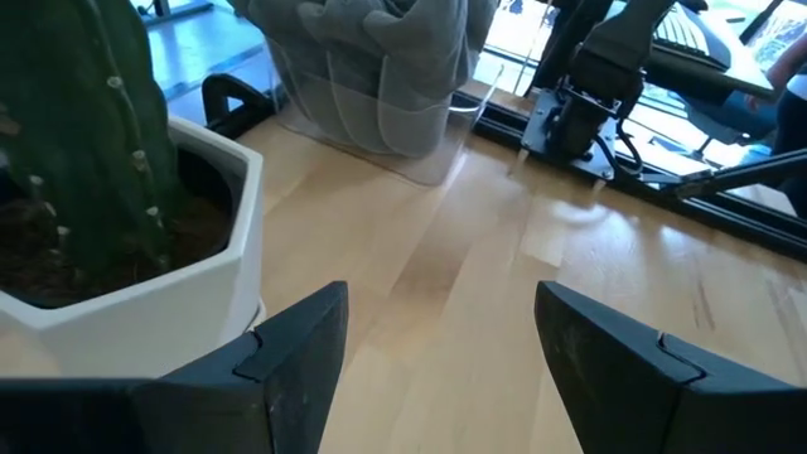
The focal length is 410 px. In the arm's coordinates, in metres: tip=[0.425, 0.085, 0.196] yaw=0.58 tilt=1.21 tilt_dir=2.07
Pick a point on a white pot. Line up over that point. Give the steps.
White pot: at (144, 328)
Going straight down, the gripper lands: below the picture
Error right in the picture ≈ -0.112 m
Error up in the picture ≈ 0.037 m
Picture right, in the arm's axes = (cos(yaw), sin(yaw)) = (cos(0.58), sin(0.58)) = (0.836, 0.548)
Picture up, in the arm's axes = (-sin(yaw), cos(yaw)) = (-0.548, 0.836)
Move = error right * picture right + error up * picture up = -0.112 * (0.836, 0.548) + 0.037 * (-0.548, 0.836) = (-0.114, -0.030) m
Target = tip + move = (0.425, 0.085) + (-0.114, -0.030) = (0.311, 0.055) m
Length of the move = sqrt((-0.114)^2 + (-0.030)^2) = 0.118 m
Lined up already (within 0.02 m)? 0.118 >= 0.02, so no
